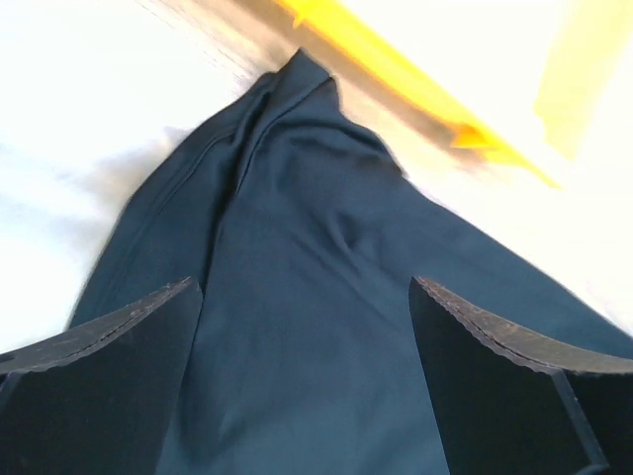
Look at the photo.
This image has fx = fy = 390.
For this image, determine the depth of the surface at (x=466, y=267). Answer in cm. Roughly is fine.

It's roughly 28 cm from the lens.

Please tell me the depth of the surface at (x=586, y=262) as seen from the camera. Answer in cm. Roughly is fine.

The depth is 34 cm.

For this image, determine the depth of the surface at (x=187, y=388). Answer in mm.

Depth: 213 mm.

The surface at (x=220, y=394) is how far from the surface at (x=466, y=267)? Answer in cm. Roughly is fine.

About 19 cm apart.

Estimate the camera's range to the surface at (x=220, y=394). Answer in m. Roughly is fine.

It's 0.22 m away.

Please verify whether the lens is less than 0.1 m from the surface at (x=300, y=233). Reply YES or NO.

NO

